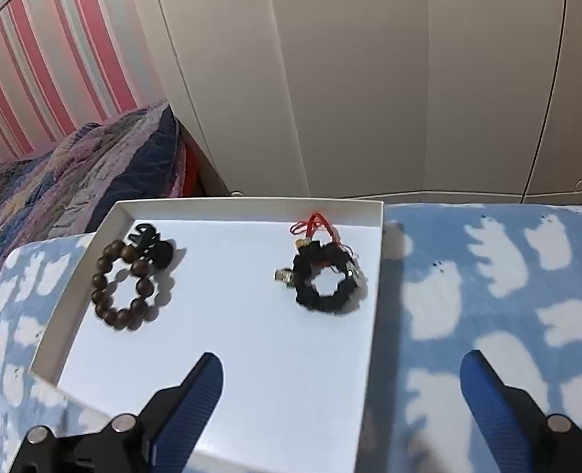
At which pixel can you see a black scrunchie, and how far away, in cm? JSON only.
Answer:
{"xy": [328, 278], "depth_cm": 30.4}

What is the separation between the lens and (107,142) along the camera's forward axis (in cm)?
121.7

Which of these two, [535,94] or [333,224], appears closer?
[333,224]

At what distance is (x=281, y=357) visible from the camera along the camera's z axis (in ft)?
0.865

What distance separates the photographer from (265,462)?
209 mm

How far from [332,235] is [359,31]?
739 millimetres

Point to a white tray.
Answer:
[371, 316]

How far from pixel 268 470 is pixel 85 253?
1.033 ft

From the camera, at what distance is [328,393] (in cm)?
23.6

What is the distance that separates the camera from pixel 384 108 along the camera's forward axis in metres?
0.954

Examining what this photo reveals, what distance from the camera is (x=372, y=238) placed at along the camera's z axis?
0.324 metres

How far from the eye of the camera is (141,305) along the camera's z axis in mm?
306

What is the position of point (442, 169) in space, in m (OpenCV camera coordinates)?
(0.517, -0.239, 1.077)

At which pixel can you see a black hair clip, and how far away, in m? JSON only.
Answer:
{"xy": [148, 237], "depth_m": 0.335}

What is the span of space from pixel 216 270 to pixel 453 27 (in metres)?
0.876

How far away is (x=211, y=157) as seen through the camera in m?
1.171

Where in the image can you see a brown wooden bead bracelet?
(126, 287)

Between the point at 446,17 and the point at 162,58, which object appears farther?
the point at 162,58

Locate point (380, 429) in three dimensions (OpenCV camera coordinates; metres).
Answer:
(0.061, 0.139, 0.210)

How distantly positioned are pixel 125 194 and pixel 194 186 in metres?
0.331

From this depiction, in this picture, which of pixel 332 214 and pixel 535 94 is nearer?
pixel 332 214

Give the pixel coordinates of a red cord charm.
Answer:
[313, 226]
